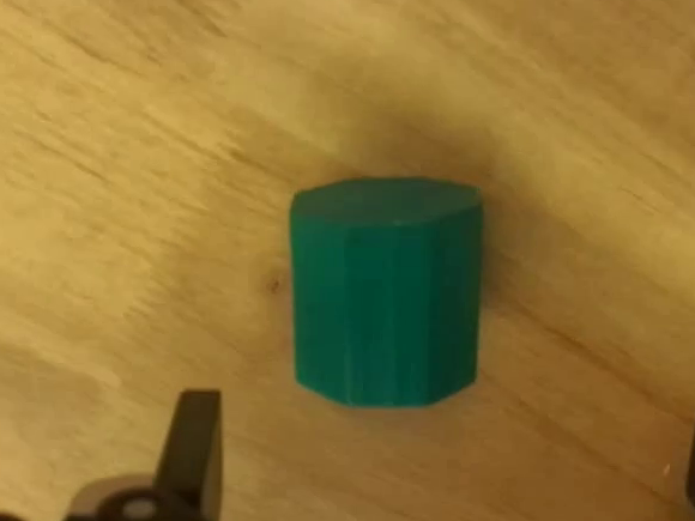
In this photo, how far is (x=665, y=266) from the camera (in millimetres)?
202

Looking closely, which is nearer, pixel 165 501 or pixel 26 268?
pixel 165 501

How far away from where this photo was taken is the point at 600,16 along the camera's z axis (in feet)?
0.615

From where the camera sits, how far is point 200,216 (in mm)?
201

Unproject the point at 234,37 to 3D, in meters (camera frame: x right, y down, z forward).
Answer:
(-0.024, -0.047, 0.190)

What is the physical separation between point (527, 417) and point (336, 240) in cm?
7.9

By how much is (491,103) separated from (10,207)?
11.1cm

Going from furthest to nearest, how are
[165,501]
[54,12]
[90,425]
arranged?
[90,425], [54,12], [165,501]

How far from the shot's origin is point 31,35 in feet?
0.625

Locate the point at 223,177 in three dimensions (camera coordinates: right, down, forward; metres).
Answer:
(-0.028, -0.019, 0.198)

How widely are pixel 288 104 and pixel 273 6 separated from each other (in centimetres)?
2.0

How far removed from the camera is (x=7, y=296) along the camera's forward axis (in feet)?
0.681

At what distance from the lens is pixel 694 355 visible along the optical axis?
8.16 inches

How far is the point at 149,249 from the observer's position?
20.3 centimetres

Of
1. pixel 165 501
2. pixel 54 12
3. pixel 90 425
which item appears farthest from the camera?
pixel 90 425

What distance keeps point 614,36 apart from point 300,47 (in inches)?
2.55

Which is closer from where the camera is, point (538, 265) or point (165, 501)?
point (165, 501)

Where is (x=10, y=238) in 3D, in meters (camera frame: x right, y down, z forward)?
(-0.080, -0.005, 0.203)

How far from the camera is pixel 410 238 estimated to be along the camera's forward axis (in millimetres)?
162

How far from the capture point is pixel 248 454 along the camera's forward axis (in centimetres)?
21.8

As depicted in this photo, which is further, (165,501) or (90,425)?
(90,425)

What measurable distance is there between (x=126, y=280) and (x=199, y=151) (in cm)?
3.6
